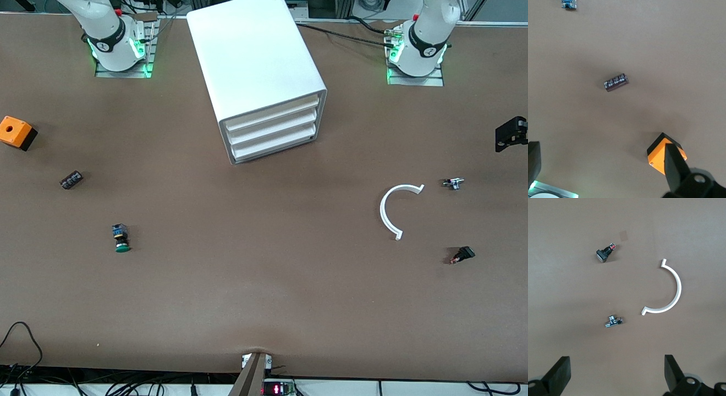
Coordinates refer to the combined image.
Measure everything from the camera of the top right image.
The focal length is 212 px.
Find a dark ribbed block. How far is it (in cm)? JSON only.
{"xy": [616, 82], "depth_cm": 56.1}
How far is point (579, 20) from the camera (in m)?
0.556
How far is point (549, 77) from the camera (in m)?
0.591
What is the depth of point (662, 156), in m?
0.561
